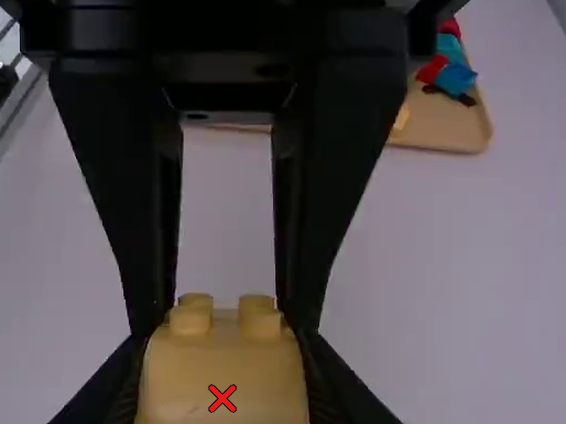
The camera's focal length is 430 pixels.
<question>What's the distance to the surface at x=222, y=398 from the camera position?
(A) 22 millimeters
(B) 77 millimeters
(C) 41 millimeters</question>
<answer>(B)</answer>
